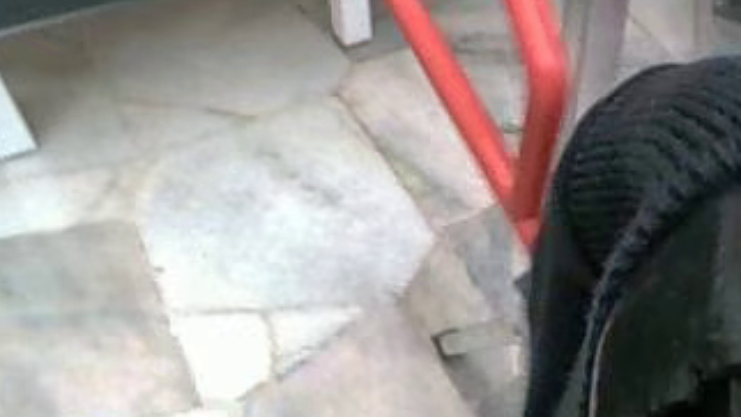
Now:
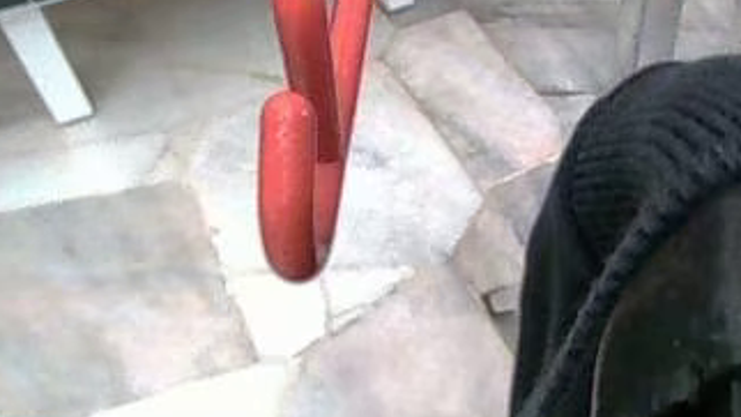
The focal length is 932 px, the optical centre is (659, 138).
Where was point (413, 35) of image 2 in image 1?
[368, 70]
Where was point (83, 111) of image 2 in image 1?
[26, 146]
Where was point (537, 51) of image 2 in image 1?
[494, 88]
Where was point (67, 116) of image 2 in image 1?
[9, 151]
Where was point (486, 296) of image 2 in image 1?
[437, 337]
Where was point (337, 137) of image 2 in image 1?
moved
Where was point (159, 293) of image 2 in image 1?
[98, 335]
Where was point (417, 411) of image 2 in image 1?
out of view
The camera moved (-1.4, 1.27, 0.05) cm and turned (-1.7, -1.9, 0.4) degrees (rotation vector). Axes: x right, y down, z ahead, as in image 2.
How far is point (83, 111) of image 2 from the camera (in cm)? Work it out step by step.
In image 1: (26, 146)
Lens distortion: too large to triangulate
Estimated depth ≈ 98.3 cm
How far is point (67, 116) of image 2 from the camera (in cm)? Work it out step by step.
In image 1: (9, 151)
Lens distortion: too large to triangulate
Estimated depth ≈ 97.4 cm
